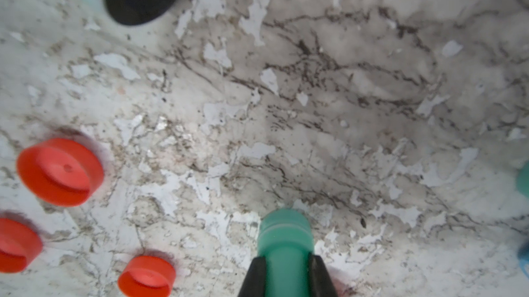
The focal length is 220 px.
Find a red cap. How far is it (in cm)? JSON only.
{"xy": [59, 169], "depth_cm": 9.3}
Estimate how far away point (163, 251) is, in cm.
11.6
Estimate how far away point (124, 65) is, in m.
0.08
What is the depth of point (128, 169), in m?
0.10
